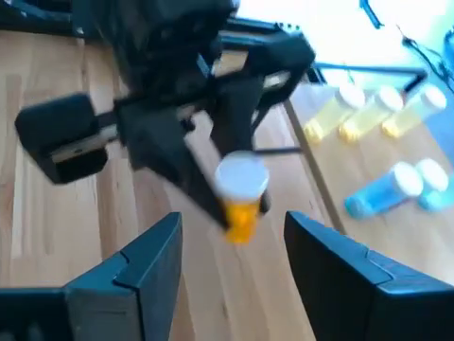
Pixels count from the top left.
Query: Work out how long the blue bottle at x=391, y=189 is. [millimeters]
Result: 65 mm
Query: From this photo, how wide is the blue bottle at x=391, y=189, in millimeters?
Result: 26 mm
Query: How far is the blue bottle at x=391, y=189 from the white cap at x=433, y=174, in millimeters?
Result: 42 mm
